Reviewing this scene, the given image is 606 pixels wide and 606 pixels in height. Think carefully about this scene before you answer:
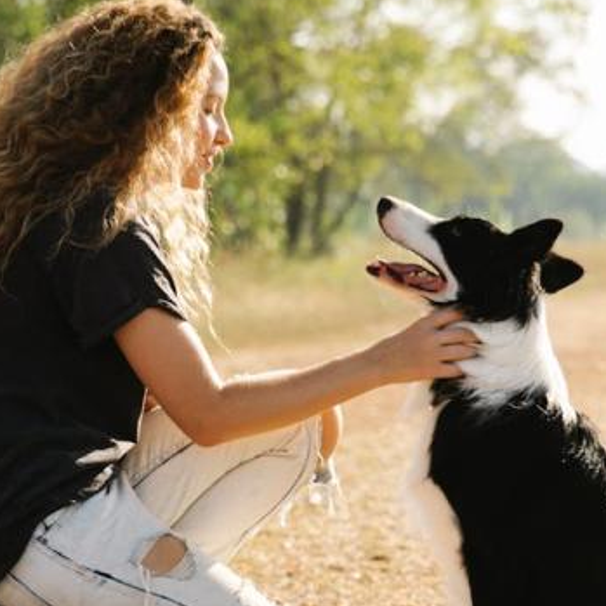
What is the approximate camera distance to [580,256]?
129 feet

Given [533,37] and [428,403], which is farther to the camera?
[533,37]

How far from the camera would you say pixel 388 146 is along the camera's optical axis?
3297cm

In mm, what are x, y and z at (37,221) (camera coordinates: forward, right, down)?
(3271, -644, -197)

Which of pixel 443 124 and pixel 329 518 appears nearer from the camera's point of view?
pixel 329 518

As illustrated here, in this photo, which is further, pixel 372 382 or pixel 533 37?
pixel 533 37

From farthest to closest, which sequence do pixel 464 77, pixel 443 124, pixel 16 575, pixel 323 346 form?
pixel 443 124, pixel 464 77, pixel 323 346, pixel 16 575

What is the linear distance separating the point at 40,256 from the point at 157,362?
38 centimetres

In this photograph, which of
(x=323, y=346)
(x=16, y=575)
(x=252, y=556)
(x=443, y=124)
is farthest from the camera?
(x=443, y=124)

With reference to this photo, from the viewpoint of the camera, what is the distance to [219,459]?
3653mm

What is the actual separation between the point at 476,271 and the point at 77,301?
1098 mm

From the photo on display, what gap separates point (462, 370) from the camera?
3.54 meters

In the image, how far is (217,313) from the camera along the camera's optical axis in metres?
16.8

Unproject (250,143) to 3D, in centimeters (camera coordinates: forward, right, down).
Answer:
(2217, -86, -263)

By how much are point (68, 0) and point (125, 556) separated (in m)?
19.7

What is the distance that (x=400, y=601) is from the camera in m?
5.24

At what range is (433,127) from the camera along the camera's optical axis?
33.6 m

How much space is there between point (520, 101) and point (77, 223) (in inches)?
1288

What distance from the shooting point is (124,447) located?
11.1 feet

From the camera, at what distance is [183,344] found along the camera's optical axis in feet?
10.5

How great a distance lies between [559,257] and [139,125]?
1189mm

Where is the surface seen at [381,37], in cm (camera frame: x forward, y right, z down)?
(2445, 142, -482)

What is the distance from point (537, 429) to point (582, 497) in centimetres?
21
